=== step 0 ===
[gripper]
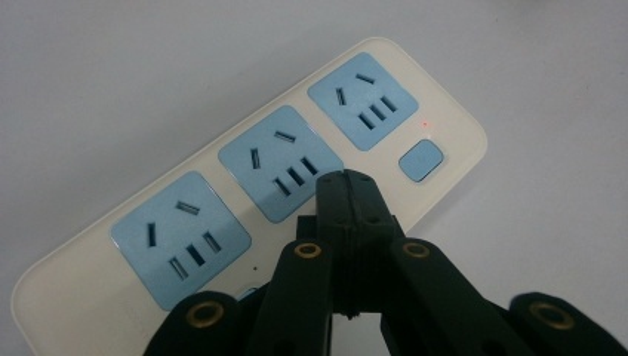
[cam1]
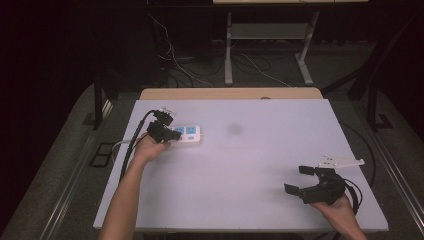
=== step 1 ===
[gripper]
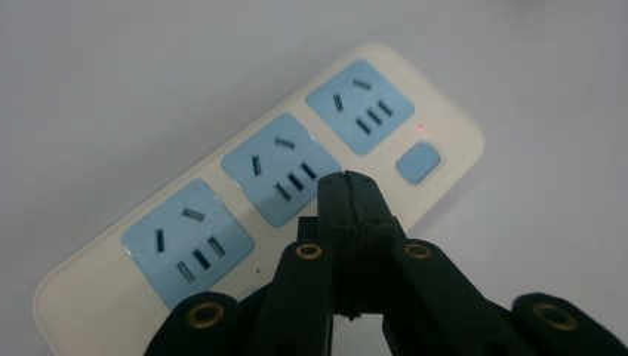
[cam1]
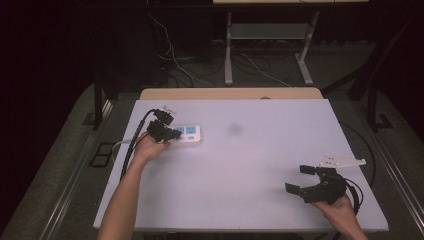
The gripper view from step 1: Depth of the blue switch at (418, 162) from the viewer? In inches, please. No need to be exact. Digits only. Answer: 5
